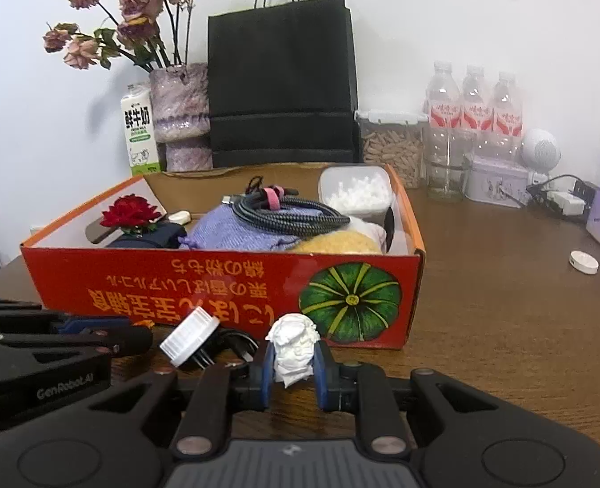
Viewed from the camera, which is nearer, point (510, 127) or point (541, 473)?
point (541, 473)

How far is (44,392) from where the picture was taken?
82 mm

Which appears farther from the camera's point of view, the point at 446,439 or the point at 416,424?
the point at 416,424

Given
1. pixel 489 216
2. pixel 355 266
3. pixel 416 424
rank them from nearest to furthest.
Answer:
pixel 416 424 < pixel 355 266 < pixel 489 216

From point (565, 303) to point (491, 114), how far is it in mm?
395

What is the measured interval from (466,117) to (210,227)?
47.8cm

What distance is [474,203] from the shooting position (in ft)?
1.512

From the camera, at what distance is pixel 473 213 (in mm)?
424

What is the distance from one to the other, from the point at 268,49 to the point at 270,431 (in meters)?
0.540

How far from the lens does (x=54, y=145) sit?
0.816m

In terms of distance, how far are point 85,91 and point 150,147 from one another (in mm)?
375

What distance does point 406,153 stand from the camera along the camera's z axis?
50.2 centimetres

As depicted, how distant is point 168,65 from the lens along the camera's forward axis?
1.716ft

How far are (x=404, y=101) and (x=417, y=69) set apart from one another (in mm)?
71

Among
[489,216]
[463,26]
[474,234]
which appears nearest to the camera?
[474,234]

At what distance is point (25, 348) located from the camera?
9.4 cm

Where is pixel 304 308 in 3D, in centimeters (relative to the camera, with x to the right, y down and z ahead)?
(0.3, 3.8, 19.4)

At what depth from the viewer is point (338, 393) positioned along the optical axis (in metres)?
0.090

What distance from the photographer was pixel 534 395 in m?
0.151

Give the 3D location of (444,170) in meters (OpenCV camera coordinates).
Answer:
(0.225, -0.118, 0.474)

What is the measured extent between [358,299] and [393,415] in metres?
0.122

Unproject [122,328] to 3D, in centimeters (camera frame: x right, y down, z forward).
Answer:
(-10.4, 4.8, 16.9)
